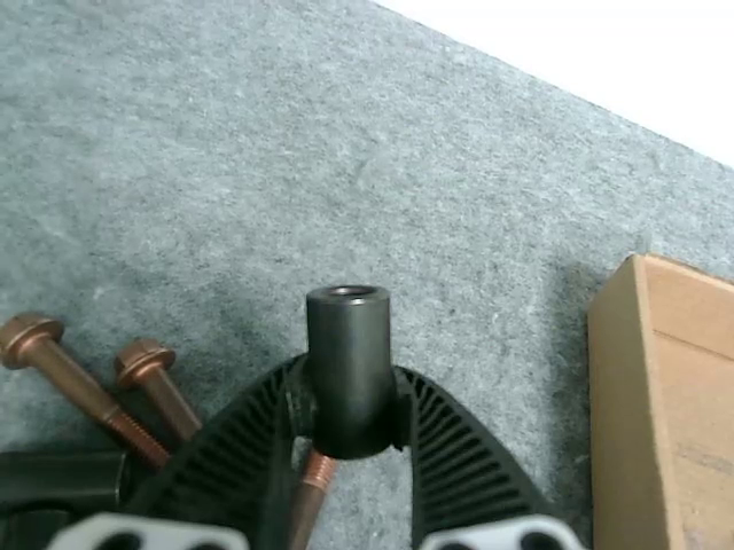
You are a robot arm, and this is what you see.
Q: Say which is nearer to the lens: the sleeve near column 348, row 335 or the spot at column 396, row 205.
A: The sleeve near column 348, row 335.
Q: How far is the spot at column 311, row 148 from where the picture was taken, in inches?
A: 10.7 in.
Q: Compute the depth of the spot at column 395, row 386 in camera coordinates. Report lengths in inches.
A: 4.7 in.
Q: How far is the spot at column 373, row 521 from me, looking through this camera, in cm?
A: 16.6 cm.
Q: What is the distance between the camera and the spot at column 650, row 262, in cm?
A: 22.0 cm.
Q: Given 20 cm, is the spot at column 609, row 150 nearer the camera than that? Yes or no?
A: No.
